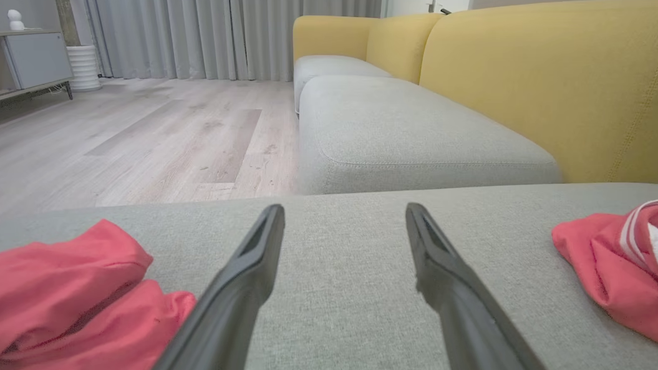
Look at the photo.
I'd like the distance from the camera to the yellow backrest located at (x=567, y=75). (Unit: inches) 26.5 inches
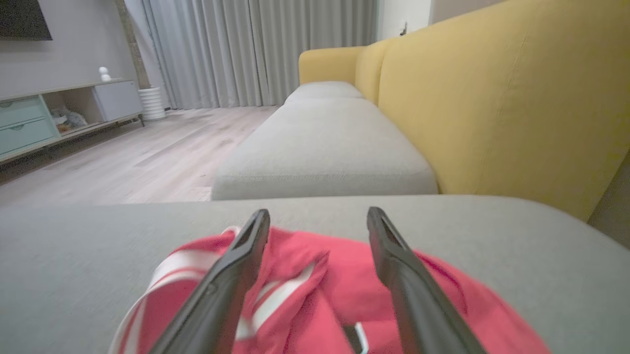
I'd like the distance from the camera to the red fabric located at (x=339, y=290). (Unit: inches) 7.0 inches
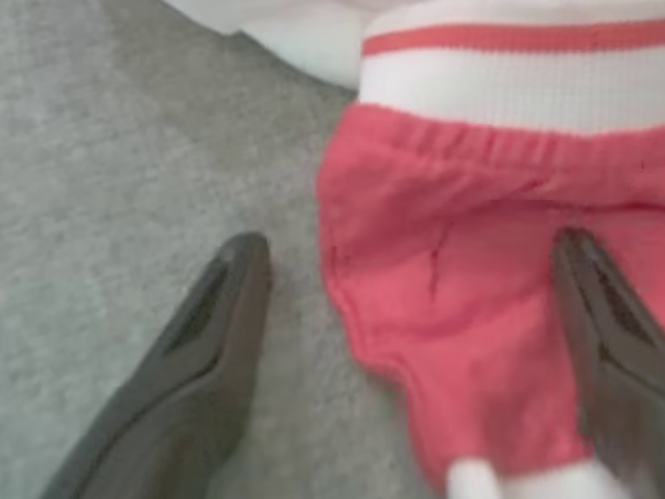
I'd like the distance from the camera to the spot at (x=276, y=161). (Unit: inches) 4.3 inches
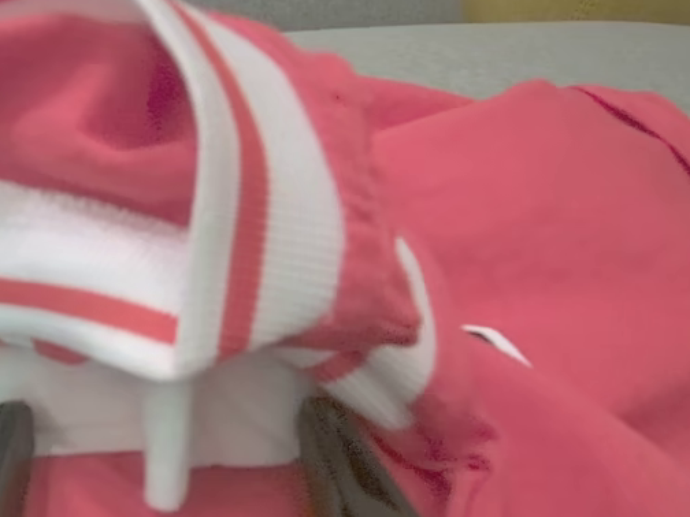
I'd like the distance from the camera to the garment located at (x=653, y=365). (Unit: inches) 5.3 inches
